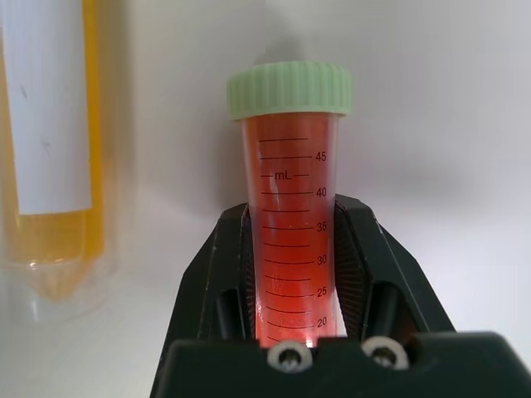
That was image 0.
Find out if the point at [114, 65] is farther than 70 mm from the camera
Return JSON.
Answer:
{"result": true}
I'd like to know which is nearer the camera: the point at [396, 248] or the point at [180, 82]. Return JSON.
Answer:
{"result": "point at [396, 248]"}
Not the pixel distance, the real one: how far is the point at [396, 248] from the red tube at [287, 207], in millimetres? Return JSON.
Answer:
{"result_mm": 27}
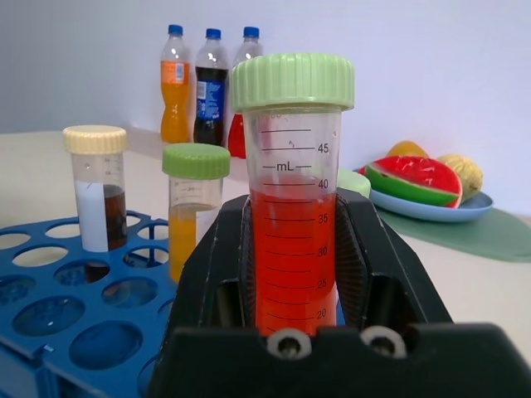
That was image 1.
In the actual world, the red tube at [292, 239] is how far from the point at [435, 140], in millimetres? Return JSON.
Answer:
{"result_mm": 542}
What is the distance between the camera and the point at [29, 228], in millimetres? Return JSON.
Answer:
{"result_mm": 222}
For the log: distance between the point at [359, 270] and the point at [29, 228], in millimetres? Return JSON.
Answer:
{"result_mm": 237}
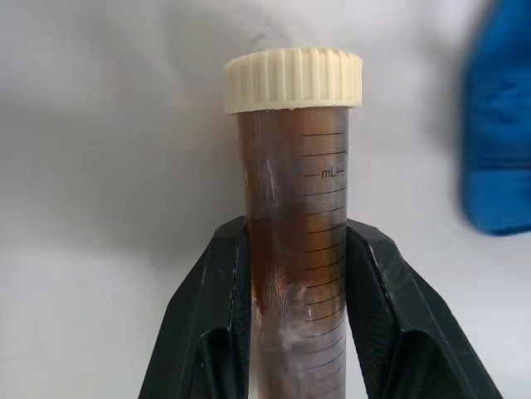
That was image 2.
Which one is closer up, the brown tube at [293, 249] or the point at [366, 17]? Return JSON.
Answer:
{"result": "brown tube at [293, 249]"}
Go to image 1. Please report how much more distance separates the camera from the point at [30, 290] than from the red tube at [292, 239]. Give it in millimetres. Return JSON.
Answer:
{"result_mm": 81}
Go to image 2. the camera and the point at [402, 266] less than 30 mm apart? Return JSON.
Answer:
{"result": false}
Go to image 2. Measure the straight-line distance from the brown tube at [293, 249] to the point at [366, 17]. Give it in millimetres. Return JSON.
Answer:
{"result_mm": 77}
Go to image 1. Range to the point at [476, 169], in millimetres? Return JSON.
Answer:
{"result_mm": 500}
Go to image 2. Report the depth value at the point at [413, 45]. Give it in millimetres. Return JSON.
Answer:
{"result_mm": 108}
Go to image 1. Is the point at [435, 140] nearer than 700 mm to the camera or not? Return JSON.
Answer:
{"result": true}
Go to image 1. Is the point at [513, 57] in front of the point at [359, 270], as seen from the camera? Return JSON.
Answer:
{"result": false}
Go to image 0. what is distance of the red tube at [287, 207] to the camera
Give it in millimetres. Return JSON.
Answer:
{"result_mm": 83}
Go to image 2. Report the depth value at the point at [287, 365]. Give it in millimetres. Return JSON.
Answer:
{"result_mm": 88}
